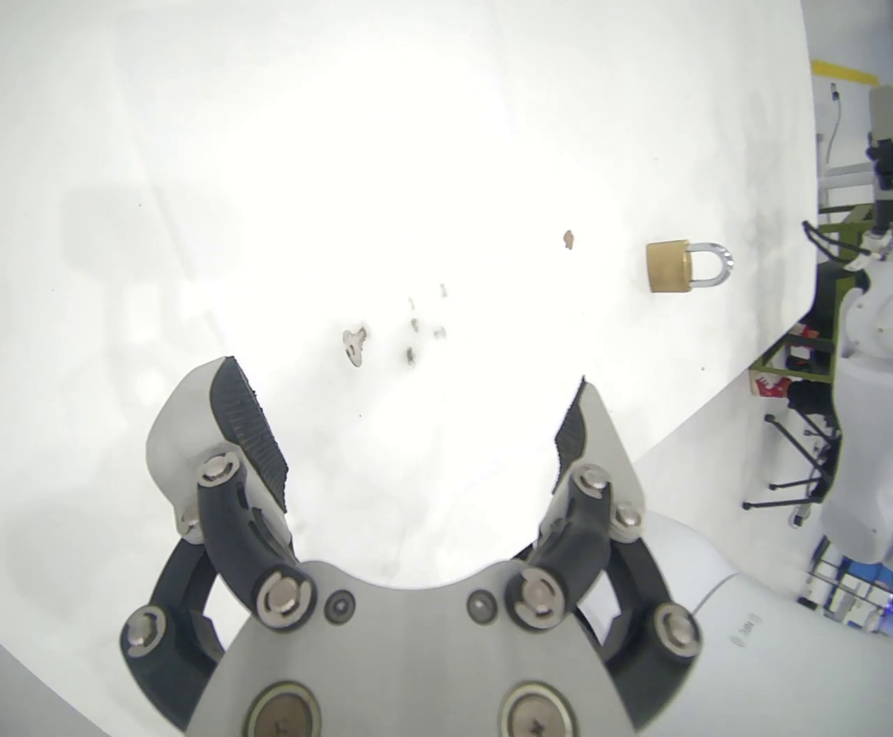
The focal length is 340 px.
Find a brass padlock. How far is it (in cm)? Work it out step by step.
Pixel: (668, 257)
Endpoints: (689, 243), (689, 290)
Apparent size = 290 - 243 = 47 px
Real size ≈ 4.0 cm
Distance from the camera = focal length · real size / apparent size = 340 · 4.0 / 47 = 28.9 cm
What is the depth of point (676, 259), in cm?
27.5
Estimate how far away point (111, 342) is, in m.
0.144
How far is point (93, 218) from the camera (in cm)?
13.2
